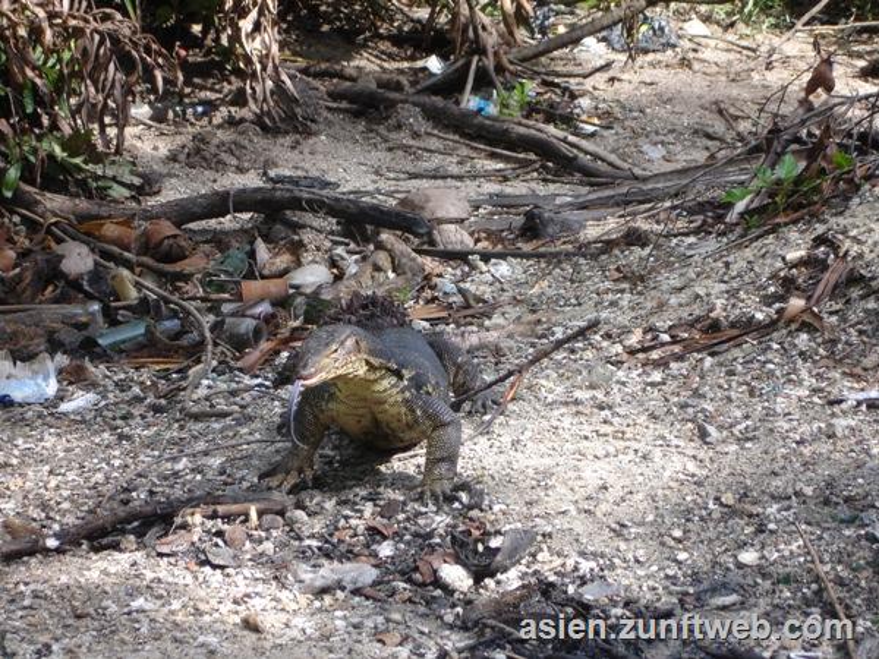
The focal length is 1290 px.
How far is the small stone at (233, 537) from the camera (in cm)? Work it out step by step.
Opposite edges: (235, 524), (235, 550)
True size ≈ 8.6 cm
Size in the image = 550 - 524 = 26 px
Depth = focal length × true size / size in the image = 1290 × 8.6 / 26 = 426.7 cm
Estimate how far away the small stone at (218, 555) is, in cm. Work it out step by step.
Opposite edges: (205, 557), (234, 557)
True size ≈ 9.4 cm
Size in the image = 234 - 205 = 29 px
Depth = focal length × true size / size in the image = 1290 × 9.4 / 29 = 418.1 cm
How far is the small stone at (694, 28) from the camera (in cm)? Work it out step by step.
Opposite edges: (681, 30), (711, 32)
True size ≈ 27.1 cm
Size in the image = √((711 - 681)² + (32 - 30)²) = 30 px
Depth = focal length × true size / size in the image = 1290 × 27.1 / 30 = 1165.3 cm
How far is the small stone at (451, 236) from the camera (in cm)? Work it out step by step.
Opposite edges: (433, 238), (472, 238)
True size ≈ 22.5 cm
Size in the image = 472 - 433 = 39 px
Depth = focal length × true size / size in the image = 1290 × 22.5 / 39 = 744.2 cm
